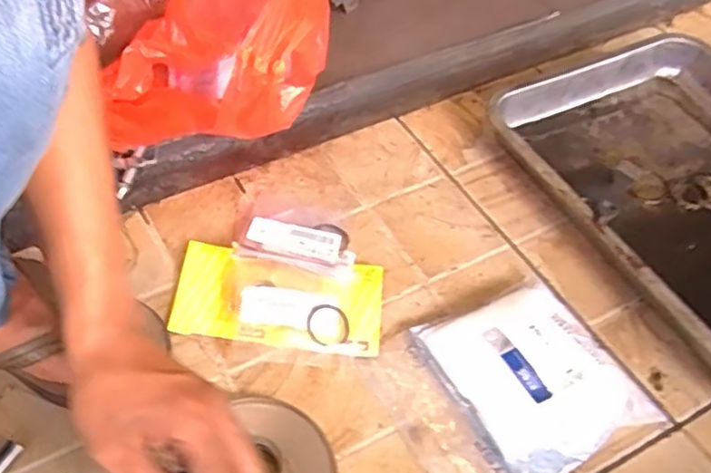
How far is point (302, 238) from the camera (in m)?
0.559
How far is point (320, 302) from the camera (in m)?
0.530
